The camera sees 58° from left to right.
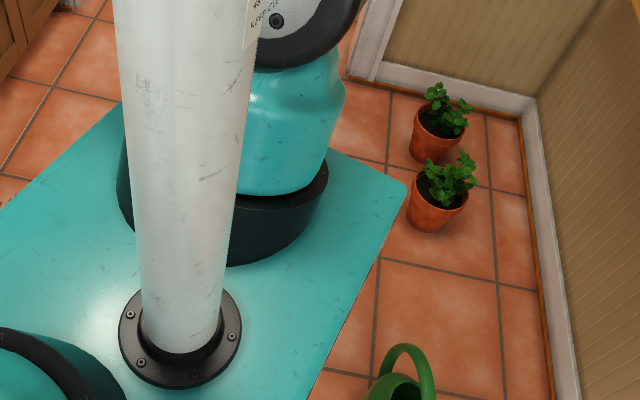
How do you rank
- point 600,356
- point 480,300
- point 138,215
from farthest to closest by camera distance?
point 480,300
point 600,356
point 138,215

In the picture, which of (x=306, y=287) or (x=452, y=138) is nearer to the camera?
(x=306, y=287)

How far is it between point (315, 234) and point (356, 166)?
94 millimetres

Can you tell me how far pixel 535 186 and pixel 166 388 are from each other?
4.994ft

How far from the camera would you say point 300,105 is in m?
0.419

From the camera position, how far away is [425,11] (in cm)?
168.8

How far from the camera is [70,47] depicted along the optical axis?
1.728 m

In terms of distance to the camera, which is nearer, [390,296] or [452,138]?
[390,296]

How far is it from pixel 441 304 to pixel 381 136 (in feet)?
1.865

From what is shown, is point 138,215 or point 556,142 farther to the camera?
point 556,142

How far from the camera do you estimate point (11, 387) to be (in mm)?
275

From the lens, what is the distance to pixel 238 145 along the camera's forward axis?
250 mm

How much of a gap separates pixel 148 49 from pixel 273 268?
306 millimetres

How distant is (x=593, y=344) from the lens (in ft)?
4.217

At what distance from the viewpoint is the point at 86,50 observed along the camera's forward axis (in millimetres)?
1734

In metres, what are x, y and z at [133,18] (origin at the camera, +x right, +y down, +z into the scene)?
(-0.060, -0.058, 0.185)

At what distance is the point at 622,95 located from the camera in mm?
1391

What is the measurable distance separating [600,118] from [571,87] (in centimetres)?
22.4

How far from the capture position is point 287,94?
16.28 inches

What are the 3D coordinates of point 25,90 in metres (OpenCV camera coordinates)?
(-0.817, -0.304, 1.597)

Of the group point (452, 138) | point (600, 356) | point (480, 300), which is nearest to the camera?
point (600, 356)

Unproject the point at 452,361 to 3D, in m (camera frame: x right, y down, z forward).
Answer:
(0.316, 0.385, 1.373)

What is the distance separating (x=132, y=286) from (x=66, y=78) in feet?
4.609
